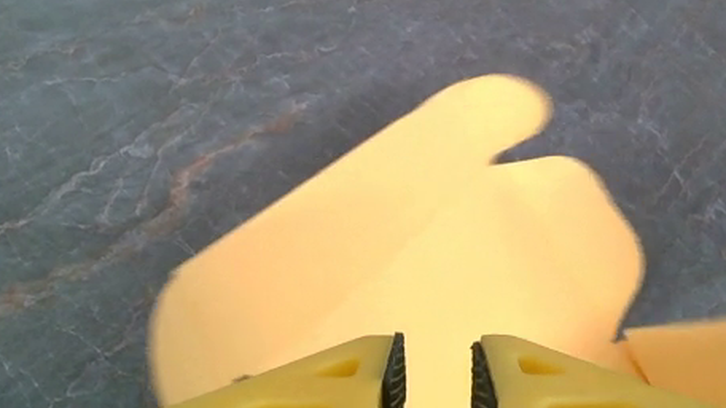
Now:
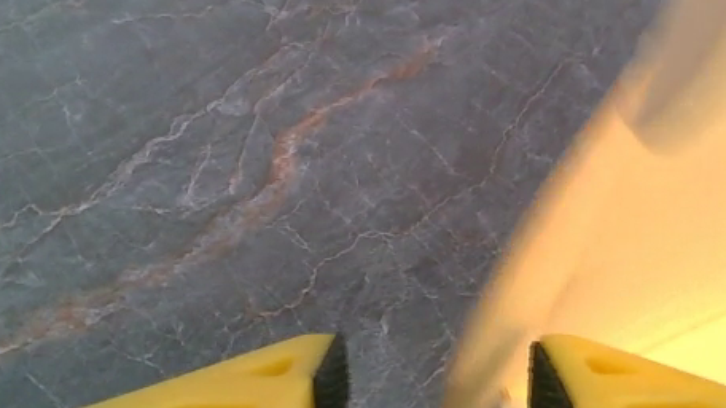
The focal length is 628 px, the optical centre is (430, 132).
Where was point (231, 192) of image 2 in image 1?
[137, 213]
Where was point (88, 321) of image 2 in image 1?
[26, 303]
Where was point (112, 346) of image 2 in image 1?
[44, 321]
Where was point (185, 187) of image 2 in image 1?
[102, 209]
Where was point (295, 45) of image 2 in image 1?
[191, 105]
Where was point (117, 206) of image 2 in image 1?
[48, 222]
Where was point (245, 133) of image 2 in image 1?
[150, 170]
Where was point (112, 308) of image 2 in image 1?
[44, 294]
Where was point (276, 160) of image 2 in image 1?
[172, 191]
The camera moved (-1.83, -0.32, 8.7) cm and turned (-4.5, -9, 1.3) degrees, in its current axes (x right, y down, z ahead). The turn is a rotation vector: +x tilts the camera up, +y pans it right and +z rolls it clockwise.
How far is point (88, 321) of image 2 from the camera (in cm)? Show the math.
Same point in image 1: (26, 303)
Lens distortion: small
Corrected for the turn = (26, 303) rotated by (4.5, 9, -1.3) degrees = (162, 247)
Shift in x = 162 - 88 = 74 px
Pixels from centre = 162 - 430 = -268 px
Depth = (focal length * move right - pixels from centre * move ahead) / shift = (628 * (-1.83) - (-268) * 8.7) / 74 = (-1149.24 - (-2331.6)) / 74 = 1182.36 / 74 = 16.0 cm
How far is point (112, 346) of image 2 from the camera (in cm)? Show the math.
Same point in image 1: (44, 321)
Lens distortion: small
Corrected for the turn = (44, 321) rotated by (4.5, 9, -1.3) degrees = (178, 263)
Shift in y = 263 - 346 = -83 px
Pixels from centre = 263 - 132 = 131 px
Depth = (focal length * move down - pixels from centre * move ahead) / shift = (628 * (-0.32) - 131 * 8.7) / (-83) = (-200.96 - 1139.7) / (-83) = -1340.66 / (-83) = 16.2 cm
